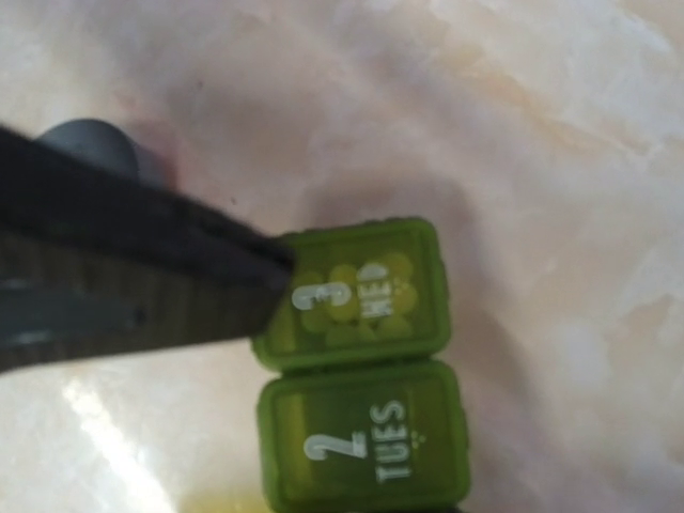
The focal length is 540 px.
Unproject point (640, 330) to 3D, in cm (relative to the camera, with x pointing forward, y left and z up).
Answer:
(12.0, -7.3, -1.8)

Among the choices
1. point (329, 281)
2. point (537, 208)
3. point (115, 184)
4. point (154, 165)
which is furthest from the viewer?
point (154, 165)

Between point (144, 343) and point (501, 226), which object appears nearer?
point (144, 343)

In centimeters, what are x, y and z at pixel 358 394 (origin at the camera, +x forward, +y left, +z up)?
(10.4, -0.4, -2.7)

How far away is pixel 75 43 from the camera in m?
0.176

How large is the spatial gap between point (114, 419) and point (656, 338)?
14.1 centimetres

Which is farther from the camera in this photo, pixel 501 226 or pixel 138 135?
pixel 138 135

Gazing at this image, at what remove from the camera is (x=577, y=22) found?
14.2 centimetres

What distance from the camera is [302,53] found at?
156mm

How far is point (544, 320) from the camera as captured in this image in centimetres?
12.5

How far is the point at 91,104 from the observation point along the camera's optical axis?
0.167 m

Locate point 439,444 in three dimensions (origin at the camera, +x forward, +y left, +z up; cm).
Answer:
(10.0, -2.0, -3.6)

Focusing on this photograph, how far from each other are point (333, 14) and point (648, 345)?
4.99 inches

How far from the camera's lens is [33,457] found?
0.141m

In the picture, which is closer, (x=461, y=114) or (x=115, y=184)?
(x=115, y=184)

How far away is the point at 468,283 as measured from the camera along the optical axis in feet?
0.428

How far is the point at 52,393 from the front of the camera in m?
0.145

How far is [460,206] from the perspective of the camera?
0.135 metres

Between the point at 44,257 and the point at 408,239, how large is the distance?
0.078m

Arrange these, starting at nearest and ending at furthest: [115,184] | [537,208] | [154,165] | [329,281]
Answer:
1. [115,184]
2. [329,281]
3. [537,208]
4. [154,165]

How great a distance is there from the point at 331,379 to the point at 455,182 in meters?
0.062

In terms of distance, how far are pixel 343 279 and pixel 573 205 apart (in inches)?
2.51

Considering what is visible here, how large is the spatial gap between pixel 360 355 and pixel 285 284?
51mm
